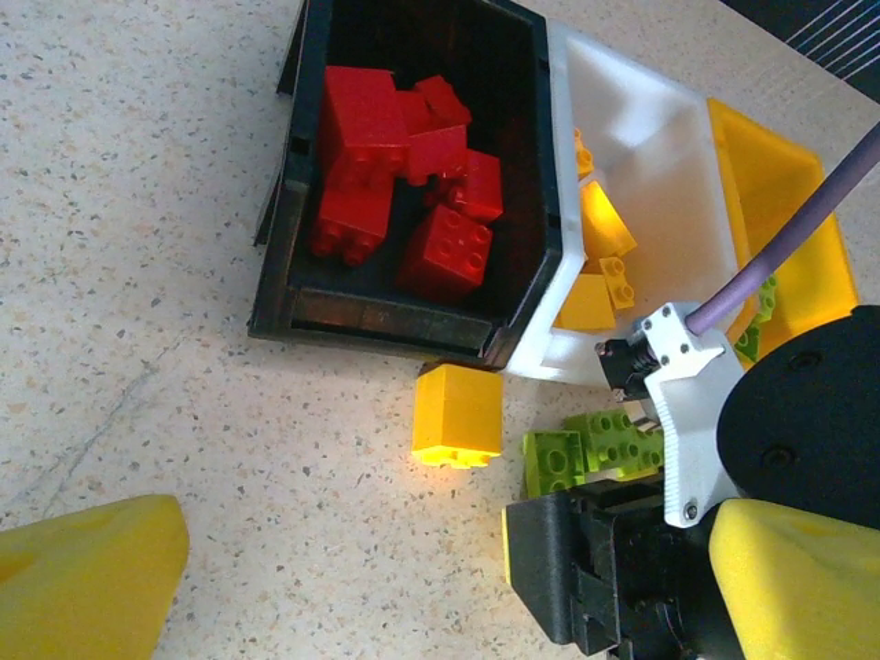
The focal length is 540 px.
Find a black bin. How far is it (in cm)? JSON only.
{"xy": [484, 44], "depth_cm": 28.2}
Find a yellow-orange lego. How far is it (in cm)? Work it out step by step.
Pixel: (457, 425)
Edge pixels: (456, 466), (459, 366)
Apparent size = sqrt((459 - 456)**2 + (466 - 366)**2) = 100 px
Physical size ~ 4.6 cm
Distance = focal length * physical size / apparent size = 540 * 4.6 / 100 = 24.8 cm
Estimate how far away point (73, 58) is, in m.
0.240
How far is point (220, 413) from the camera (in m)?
0.225
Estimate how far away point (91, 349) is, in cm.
21.0
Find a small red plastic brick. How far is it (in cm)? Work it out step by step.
Pixel: (447, 250)
Edge pixels: (410, 241), (483, 275)
Apparent size = sqrt((483 - 410)**2 + (275 - 241)**2) = 81 px
Physical size ~ 4.0 cm
Distance = focal length * physical size / apparent size = 540 * 4.0 / 81 = 26.7 cm
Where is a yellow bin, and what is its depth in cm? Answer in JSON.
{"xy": [772, 175], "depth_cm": 38.4}
